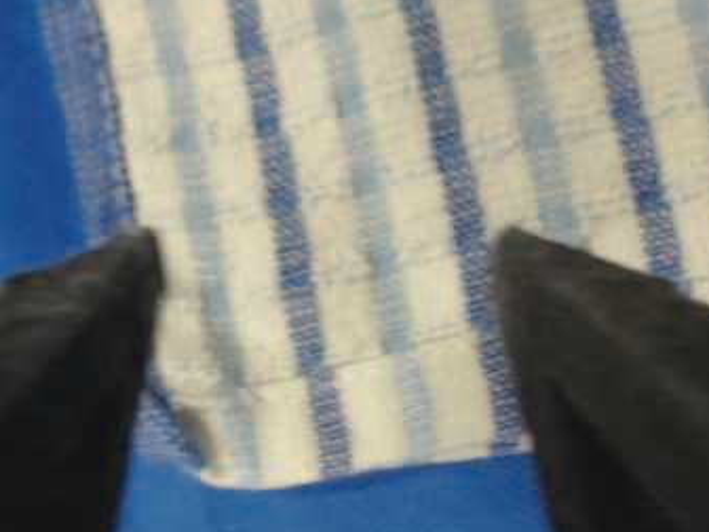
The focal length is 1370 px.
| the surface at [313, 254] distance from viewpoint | 20.8 centimeters |
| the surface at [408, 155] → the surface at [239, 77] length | 2.9 centimeters |
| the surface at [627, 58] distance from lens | 20.1 centimeters |
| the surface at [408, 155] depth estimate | 20.6 centimeters |
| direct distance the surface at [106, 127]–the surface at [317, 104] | 3.4 centimeters |
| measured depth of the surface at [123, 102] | 21.4 centimeters |
